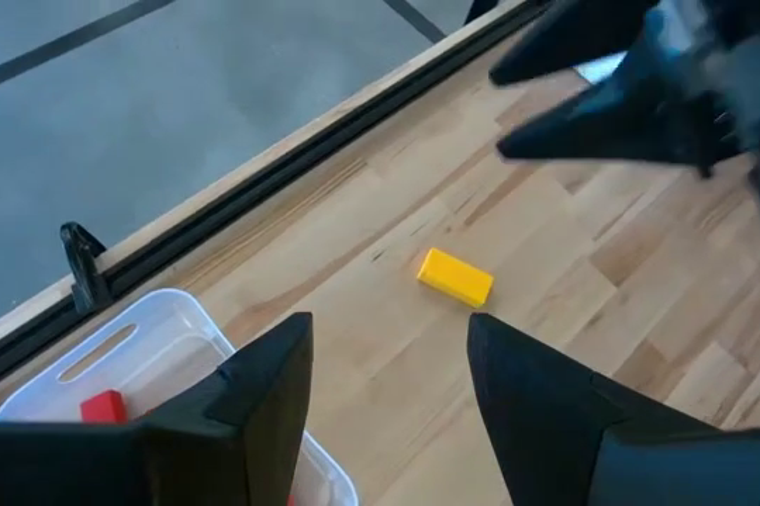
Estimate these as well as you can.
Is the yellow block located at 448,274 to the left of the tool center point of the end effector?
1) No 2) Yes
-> 1
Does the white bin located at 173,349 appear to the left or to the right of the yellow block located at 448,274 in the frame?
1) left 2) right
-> 1
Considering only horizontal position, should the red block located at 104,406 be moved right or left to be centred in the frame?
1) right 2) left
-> 1
